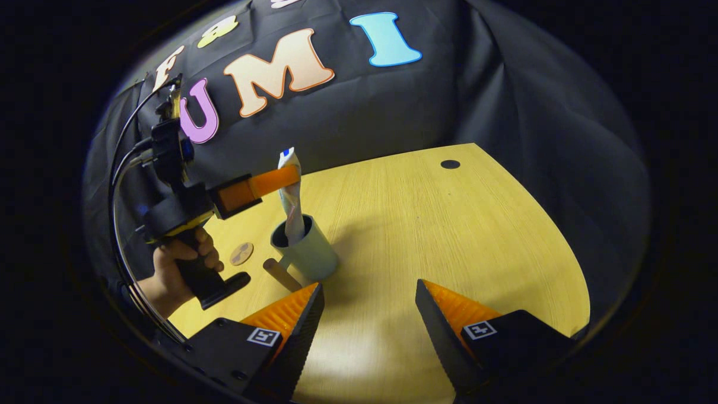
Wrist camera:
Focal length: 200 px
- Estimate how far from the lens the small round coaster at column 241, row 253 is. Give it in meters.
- I'd say 0.384 metres.
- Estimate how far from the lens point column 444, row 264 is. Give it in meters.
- I'd say 0.240 metres.
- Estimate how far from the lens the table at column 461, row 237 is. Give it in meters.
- I'd say 0.271 metres.
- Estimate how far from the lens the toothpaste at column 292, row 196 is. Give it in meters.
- I'd say 0.240 metres.
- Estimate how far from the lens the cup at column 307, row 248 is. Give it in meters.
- I'd say 0.259 metres.
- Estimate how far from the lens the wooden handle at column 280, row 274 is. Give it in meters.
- I'd say 0.234 metres.
